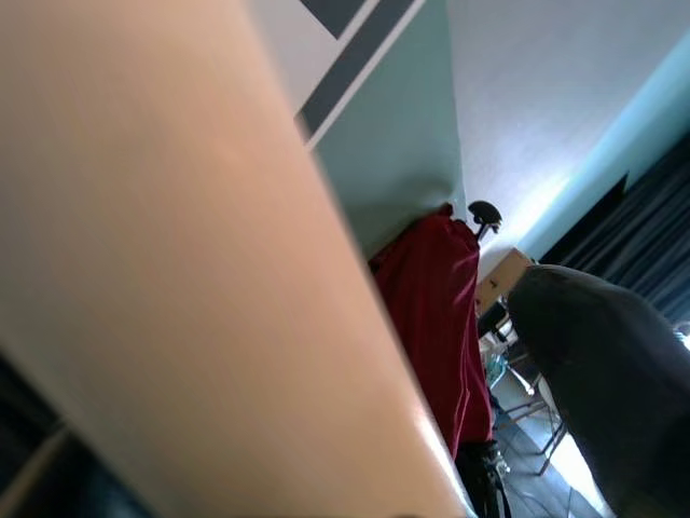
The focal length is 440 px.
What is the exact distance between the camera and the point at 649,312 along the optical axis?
7.1 cm

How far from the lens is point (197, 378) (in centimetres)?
7.1

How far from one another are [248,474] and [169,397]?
0.056 feet

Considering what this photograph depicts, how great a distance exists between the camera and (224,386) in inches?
2.78

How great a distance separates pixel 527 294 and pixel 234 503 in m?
0.067

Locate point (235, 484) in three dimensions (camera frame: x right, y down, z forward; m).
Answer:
(-0.016, 0.032, 0.061)

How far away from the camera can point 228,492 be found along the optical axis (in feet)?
0.198

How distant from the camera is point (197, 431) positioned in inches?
2.52

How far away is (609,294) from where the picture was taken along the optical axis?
75 millimetres

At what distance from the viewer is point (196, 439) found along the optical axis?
63 mm

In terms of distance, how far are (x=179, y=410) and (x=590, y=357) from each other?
0.215ft

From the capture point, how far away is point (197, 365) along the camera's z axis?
0.073m

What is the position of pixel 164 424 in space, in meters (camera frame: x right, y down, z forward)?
(-0.027, 0.025, 0.064)

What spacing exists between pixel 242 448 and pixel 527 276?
0.218 feet

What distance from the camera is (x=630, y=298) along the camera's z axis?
0.240 ft

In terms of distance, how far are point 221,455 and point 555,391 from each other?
0.058 meters

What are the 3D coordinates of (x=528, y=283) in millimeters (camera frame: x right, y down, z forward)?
(38, 6, 93)

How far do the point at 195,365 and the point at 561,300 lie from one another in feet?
0.219
